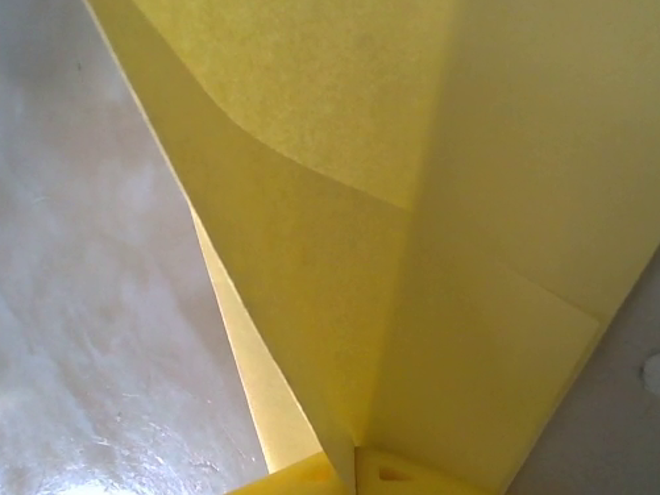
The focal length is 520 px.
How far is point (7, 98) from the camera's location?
5.93 inches

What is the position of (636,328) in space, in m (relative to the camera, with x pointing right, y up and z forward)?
(0.041, -0.011, 0.066)

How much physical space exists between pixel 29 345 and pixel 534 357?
147 millimetres

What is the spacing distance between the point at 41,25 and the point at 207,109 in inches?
2.59

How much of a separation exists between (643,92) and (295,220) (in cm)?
5.7

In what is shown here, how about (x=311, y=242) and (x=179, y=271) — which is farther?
(x=179, y=271)

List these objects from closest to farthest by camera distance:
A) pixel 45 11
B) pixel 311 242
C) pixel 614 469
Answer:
pixel 614 469 → pixel 311 242 → pixel 45 11

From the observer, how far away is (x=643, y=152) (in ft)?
0.212

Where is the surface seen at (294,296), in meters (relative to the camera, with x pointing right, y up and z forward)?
(-0.007, -0.009, 0.097)

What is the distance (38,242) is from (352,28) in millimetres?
112

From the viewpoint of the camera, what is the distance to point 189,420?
119 millimetres

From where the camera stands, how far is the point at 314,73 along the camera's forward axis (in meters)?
0.090

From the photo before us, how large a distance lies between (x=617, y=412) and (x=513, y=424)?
0.049ft

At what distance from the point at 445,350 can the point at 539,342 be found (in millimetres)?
15

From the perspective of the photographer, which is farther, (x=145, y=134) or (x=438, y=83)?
(x=145, y=134)

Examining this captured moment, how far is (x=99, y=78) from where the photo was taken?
12.6cm

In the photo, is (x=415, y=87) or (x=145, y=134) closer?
(x=415, y=87)

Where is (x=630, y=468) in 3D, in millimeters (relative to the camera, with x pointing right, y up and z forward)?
(41, -30, 67)

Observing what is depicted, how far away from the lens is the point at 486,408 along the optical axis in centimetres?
7.8

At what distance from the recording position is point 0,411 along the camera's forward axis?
6.79 inches

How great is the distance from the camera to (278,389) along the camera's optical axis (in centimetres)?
10.2

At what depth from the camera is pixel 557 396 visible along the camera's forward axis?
7.2cm

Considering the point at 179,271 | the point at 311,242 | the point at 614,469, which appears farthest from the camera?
the point at 179,271
